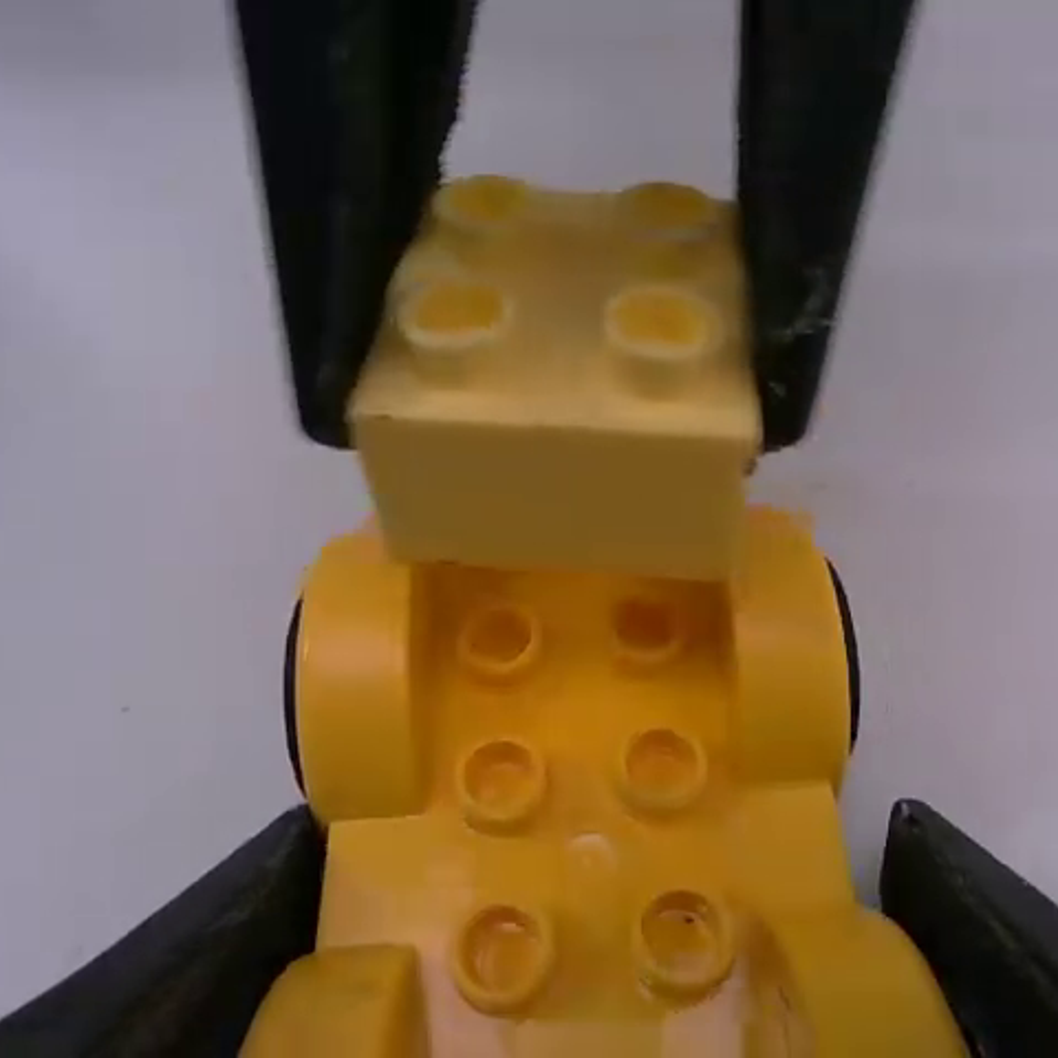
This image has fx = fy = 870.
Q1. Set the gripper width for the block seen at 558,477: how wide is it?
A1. ~3.2cm

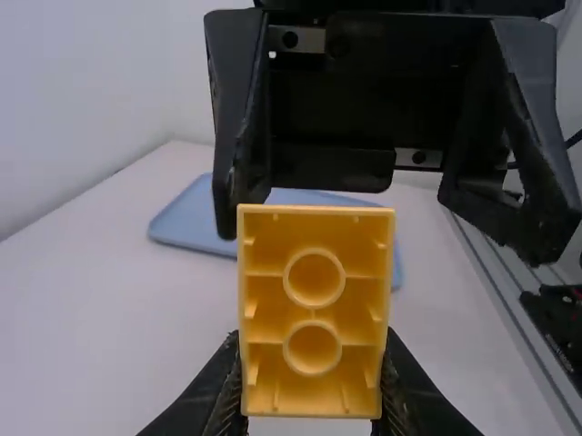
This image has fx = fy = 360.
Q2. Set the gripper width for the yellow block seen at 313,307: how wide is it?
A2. ~3.2cm

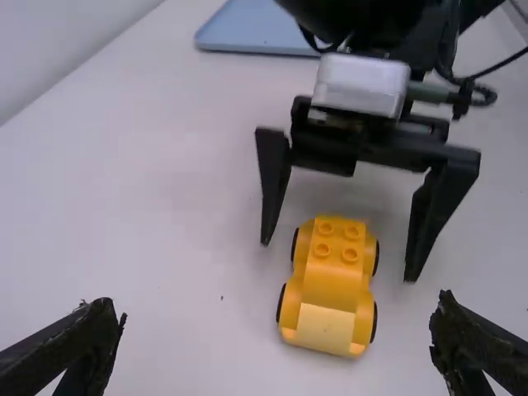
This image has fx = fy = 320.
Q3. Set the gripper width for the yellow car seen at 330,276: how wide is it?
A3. ~5.0cm

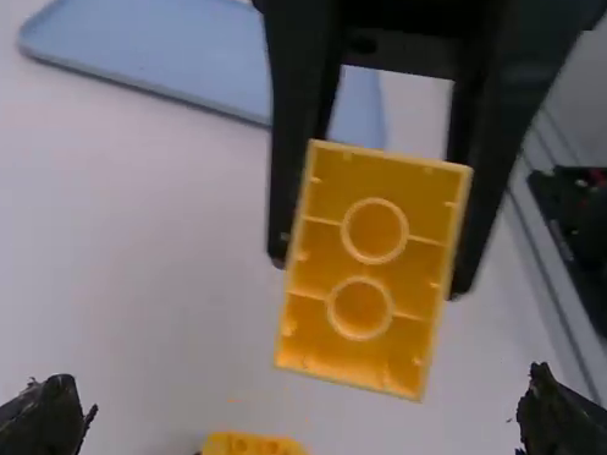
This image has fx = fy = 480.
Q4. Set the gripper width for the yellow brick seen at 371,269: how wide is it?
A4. ~3.2cm

